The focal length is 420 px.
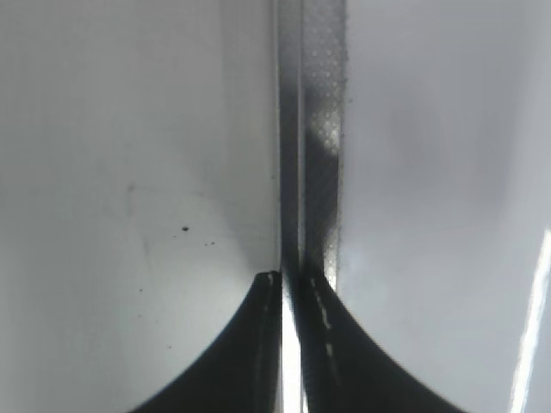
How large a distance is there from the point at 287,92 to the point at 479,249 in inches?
2.82

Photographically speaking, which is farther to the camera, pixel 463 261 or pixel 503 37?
pixel 463 261

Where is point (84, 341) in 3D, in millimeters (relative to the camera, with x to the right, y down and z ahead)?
(-59, 46, 132)

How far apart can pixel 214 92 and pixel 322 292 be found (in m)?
0.057

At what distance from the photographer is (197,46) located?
0.342ft

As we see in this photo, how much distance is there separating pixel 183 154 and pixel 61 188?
35mm

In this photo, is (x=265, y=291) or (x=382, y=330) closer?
(x=265, y=291)

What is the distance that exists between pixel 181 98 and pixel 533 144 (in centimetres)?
9.4

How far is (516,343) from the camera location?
0.136 m

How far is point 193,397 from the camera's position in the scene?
2.52 inches

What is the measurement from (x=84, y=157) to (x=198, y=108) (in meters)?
0.033

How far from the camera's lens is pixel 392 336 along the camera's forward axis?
13.2cm

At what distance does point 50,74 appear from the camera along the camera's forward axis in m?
0.106

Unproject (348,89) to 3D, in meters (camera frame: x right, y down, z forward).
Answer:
(0.018, -0.026, 0.107)

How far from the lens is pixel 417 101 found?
109 mm

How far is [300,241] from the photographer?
0.394 ft

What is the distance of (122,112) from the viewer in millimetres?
109

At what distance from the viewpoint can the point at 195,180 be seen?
0.378ft

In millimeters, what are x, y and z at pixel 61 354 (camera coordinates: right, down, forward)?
(-67, 51, 134)

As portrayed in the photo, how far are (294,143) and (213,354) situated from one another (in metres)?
0.057

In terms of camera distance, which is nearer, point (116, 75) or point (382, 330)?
point (116, 75)
